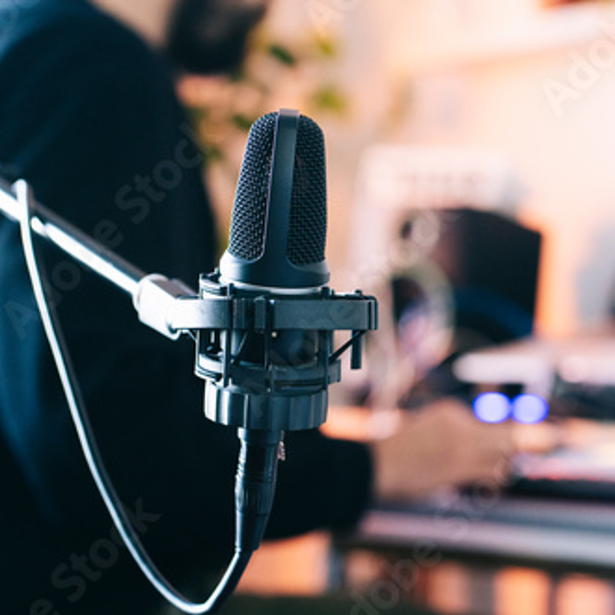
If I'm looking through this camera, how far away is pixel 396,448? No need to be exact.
5 ft
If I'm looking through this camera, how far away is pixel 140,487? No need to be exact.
4 ft
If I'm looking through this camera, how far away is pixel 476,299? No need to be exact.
8 ft
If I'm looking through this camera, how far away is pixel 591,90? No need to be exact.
9 ft
